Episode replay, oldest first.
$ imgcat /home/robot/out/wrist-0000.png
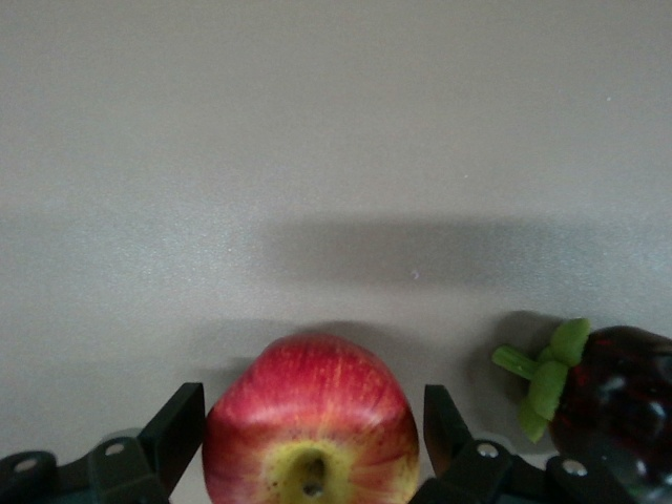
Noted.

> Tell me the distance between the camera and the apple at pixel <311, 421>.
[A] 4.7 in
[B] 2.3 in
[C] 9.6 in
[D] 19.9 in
A
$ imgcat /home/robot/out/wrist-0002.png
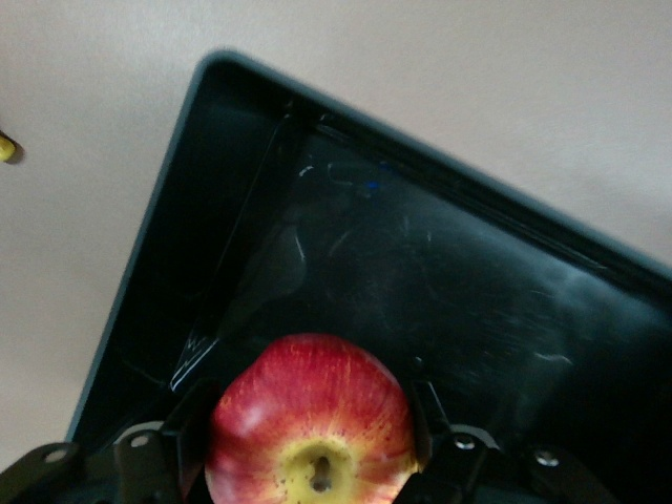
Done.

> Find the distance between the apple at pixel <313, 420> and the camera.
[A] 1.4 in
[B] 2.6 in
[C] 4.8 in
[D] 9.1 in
C
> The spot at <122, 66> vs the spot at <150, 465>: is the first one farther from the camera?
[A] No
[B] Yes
B
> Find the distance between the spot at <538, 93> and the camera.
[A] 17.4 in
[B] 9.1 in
B
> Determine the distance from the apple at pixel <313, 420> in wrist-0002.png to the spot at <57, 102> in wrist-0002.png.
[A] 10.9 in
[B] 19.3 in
A
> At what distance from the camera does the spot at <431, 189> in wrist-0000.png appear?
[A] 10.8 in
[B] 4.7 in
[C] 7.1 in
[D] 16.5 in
C
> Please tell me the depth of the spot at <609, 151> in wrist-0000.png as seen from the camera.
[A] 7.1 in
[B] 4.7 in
A
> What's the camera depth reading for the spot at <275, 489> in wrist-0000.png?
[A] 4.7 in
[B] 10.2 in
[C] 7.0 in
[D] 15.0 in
A
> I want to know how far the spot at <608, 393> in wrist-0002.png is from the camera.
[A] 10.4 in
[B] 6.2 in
A
